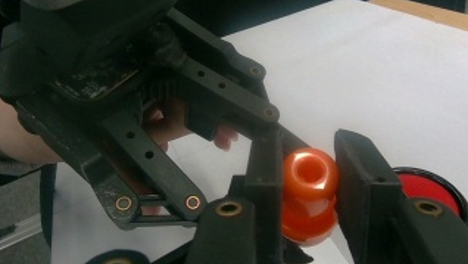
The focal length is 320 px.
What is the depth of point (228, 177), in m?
0.264
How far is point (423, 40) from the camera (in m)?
0.407
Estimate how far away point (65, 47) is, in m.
0.091
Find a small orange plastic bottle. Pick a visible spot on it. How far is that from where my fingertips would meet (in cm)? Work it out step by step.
Where the fingertips would meet: at (305, 158), depth: about 11.2 cm
Small orange plastic bottle: at (309, 167), depth: about 9.6 cm
Ahead = object depth - fingertip depth = 9.6 - 11.2 = -1.6 cm
Right of the fingertips: about 0.0 cm
Down from the fingertips: about 0.2 cm
Straight-line distance = sqrt(ahead^2 + right^2 + down^2) = sqrt((-1.6)^2 + 0.0^2 + 0.2^2) = 1.6 cm
